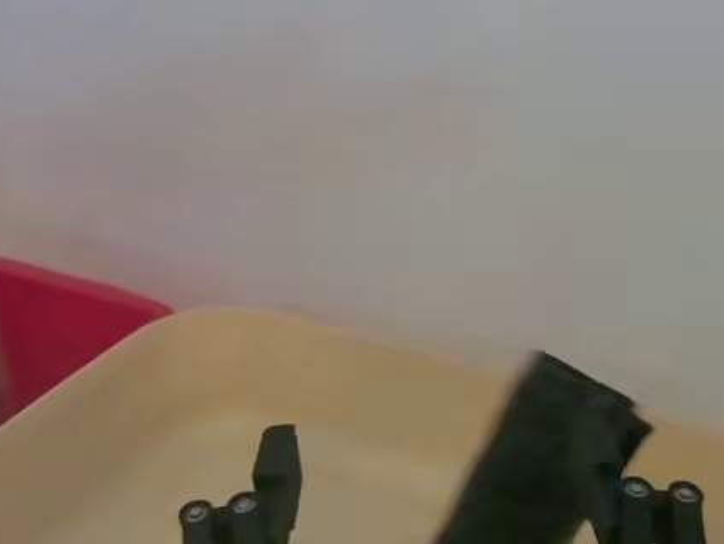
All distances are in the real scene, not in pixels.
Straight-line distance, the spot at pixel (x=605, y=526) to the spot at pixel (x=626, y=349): 26 cm.
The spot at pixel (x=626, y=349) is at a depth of 39 cm.
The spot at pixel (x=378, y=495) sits 37 cm from the camera.
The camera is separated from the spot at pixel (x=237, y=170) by 44 cm.
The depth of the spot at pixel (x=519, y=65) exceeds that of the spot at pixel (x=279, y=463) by 18 cm.
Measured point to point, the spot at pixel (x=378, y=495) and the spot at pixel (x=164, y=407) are 13 cm apart.
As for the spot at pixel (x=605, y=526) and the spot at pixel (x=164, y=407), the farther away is the spot at pixel (x=164, y=407).
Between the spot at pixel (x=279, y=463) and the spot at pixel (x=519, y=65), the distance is 26 cm.
